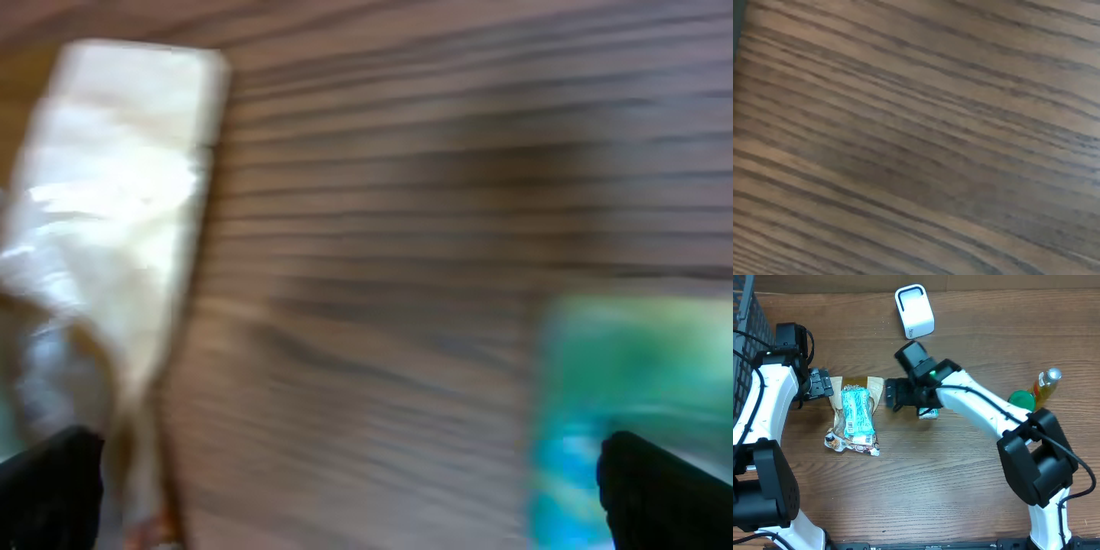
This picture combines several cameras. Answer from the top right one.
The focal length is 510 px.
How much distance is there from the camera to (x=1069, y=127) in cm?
16.4

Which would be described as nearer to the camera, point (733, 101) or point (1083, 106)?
point (1083, 106)

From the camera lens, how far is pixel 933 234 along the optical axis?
0.586 ft

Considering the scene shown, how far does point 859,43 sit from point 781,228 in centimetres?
7.4

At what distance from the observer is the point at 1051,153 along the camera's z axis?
0.545 feet

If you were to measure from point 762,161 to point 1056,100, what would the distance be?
108 mm

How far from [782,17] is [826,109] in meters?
0.035

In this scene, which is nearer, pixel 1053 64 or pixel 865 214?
pixel 1053 64

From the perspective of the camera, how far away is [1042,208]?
0.551ft

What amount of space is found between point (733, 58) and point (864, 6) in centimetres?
5.1

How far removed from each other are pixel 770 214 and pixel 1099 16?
13.5 centimetres

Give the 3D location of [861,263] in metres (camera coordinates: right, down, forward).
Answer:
(-0.020, 0.046, 0.187)

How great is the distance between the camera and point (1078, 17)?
162mm

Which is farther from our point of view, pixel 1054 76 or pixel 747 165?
pixel 747 165

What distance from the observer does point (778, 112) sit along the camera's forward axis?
19.1 cm

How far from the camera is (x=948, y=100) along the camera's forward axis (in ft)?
0.575

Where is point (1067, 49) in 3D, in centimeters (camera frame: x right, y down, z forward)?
(4.8, -2.8, 16.3)

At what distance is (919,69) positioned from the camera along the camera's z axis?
17.7 centimetres

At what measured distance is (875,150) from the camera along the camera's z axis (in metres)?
0.182

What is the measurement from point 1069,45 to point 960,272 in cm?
8.5

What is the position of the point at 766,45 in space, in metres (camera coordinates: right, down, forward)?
(-0.052, -0.032, 0.191)
